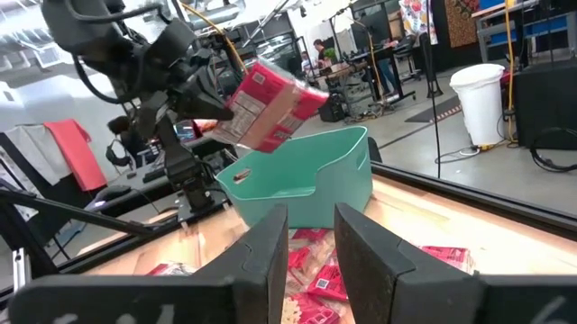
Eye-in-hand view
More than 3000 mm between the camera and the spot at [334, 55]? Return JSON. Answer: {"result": true}
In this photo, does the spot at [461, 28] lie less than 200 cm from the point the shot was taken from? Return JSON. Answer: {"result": false}
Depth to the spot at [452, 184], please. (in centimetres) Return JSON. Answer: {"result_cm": 44.6}
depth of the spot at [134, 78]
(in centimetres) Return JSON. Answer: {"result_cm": 38.7}
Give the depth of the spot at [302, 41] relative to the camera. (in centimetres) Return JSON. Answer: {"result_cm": 472.3}
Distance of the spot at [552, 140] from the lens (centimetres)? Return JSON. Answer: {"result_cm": 188.2}
